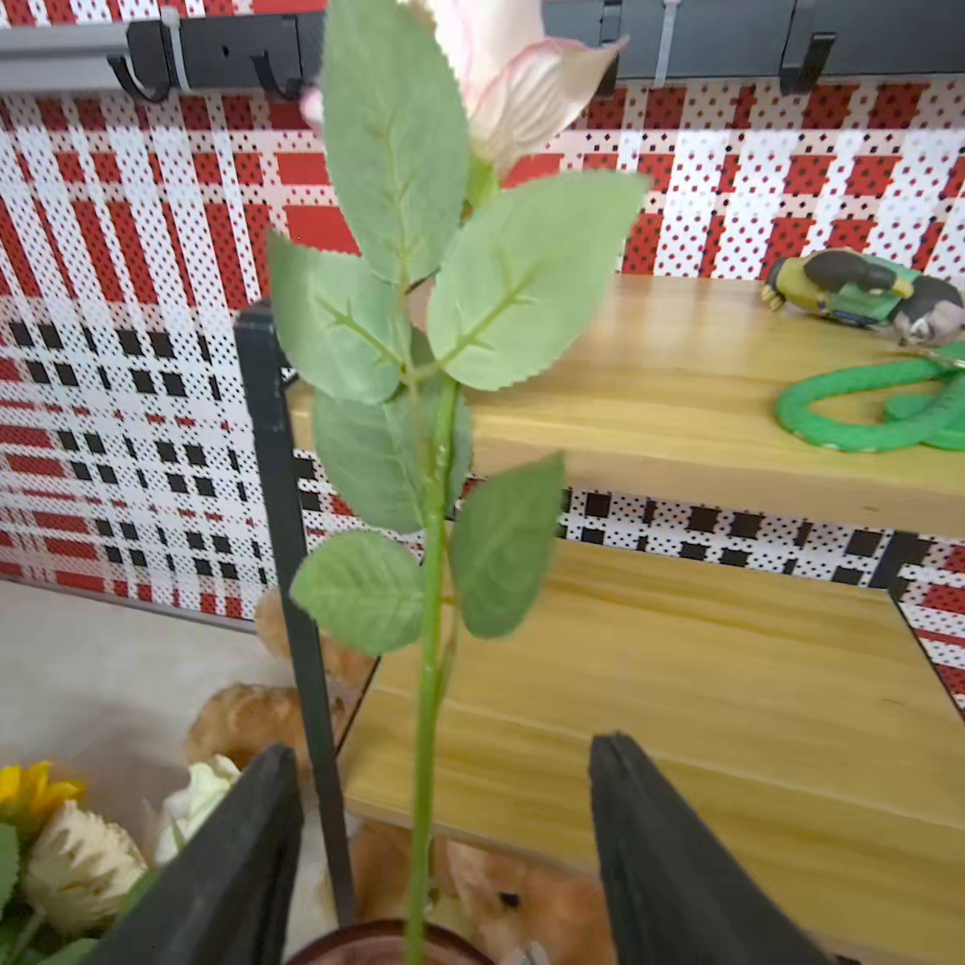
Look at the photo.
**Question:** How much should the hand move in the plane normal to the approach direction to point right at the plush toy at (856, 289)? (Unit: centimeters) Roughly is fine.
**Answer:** right: 15 centimeters, up: 6 centimeters

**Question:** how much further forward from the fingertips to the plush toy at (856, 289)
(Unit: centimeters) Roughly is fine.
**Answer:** 14 centimeters

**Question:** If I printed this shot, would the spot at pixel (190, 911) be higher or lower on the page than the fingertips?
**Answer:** lower

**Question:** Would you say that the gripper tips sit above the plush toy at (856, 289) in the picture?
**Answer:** no

